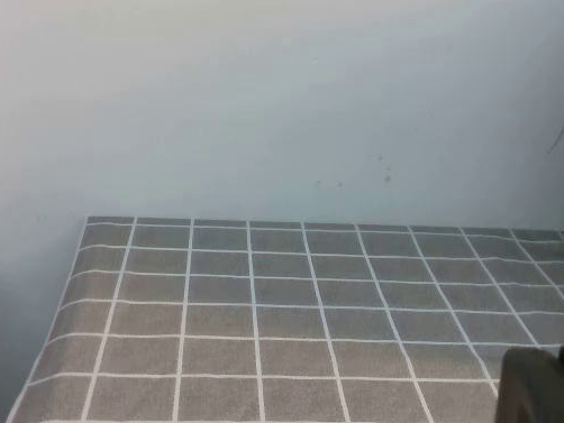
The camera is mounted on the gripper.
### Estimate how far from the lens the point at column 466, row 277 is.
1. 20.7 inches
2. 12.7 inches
1

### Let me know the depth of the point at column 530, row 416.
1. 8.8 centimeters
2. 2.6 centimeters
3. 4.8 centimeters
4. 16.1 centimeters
1

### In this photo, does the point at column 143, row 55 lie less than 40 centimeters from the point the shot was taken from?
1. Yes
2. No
2

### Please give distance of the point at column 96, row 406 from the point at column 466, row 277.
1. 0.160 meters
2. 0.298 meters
2

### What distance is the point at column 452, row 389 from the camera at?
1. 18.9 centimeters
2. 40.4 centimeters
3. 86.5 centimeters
2

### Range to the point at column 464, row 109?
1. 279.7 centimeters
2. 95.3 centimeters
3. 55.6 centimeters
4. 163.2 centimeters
3

